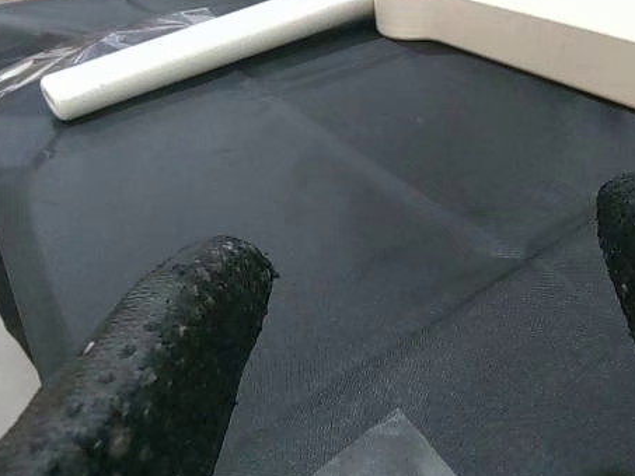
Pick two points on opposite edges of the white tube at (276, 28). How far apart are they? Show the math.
Real size ~ 2.9 cm
Endpoints: (268, 2), (282, 44)
Size in the image = sqrt((282 - 268)**2 + (44 - 2)**2) = 44 px
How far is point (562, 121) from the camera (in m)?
0.293
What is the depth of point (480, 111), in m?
0.305
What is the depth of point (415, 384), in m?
0.159
